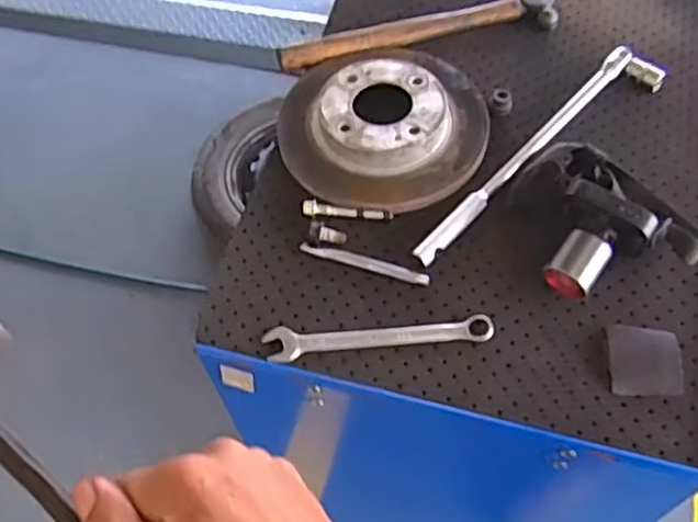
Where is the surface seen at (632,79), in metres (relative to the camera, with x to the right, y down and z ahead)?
(0.320, -0.205, 0.809)

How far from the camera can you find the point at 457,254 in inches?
27.73

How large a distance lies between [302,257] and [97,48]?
1811 mm

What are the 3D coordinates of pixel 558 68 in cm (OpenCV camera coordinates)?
(24.5, -22.6, 84.1)

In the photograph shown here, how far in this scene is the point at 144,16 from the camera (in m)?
2.449

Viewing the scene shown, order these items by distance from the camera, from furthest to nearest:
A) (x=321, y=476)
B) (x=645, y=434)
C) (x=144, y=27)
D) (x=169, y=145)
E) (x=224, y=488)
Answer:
(x=144, y=27) > (x=169, y=145) > (x=321, y=476) > (x=645, y=434) > (x=224, y=488)

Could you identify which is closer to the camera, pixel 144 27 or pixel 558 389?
pixel 558 389

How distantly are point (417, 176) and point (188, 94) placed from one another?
5.117 feet

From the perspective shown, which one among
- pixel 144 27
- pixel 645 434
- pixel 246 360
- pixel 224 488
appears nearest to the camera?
pixel 224 488

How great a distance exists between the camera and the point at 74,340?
6.360 ft

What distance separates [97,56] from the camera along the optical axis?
222.9 cm

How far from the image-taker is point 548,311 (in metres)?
0.668

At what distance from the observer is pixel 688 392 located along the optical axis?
2.045ft

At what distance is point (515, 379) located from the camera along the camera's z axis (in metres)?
0.636

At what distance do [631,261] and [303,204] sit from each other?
0.329 m

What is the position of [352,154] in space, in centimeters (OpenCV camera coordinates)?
(0.4, -11.1, 74.5)

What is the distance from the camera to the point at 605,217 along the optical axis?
0.653m

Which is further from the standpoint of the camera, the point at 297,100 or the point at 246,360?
the point at 297,100

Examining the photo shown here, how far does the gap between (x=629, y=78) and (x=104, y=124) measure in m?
1.785

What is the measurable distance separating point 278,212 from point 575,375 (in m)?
0.334

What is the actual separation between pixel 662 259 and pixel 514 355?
0.181m

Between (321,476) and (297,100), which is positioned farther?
(321,476)

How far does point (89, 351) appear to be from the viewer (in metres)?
1.953
